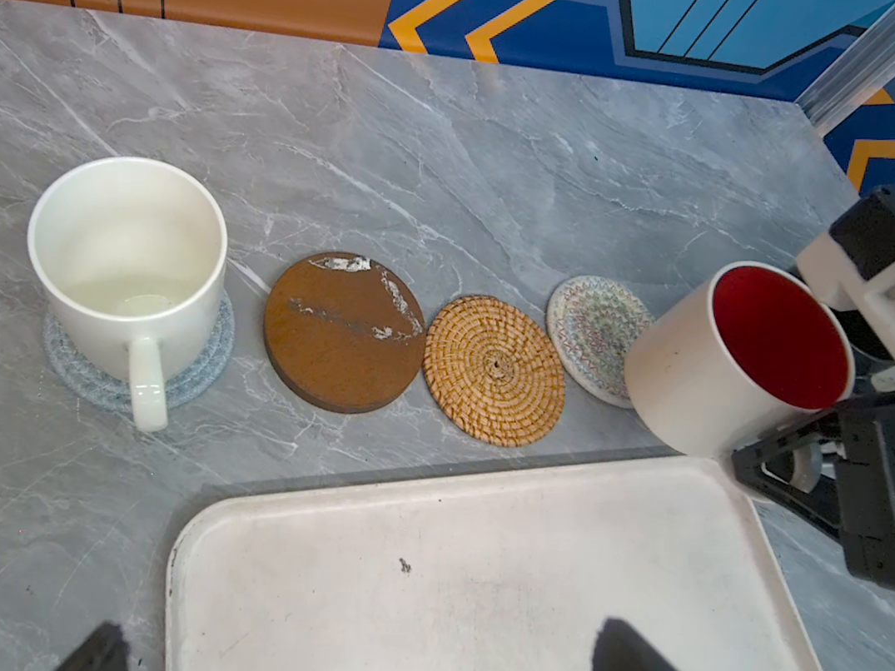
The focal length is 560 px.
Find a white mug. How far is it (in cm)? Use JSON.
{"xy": [126, 226], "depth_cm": 29.2}
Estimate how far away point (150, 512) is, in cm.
30.1
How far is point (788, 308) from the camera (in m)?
0.33
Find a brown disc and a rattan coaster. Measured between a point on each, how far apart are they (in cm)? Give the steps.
Brown disc: pixel (342, 319), depth ≈ 37.2 cm
Rattan coaster: pixel (492, 364), depth ≈ 39.4 cm
Difference across the image ≈ 10.8 cm
Depth difference = 39.4 - 37.2 = 2.2 cm
Total distance = √(difference across the image² + depth difference²) = √(10.8² + 2.2²) = 11.0 cm
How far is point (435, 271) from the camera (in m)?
0.42
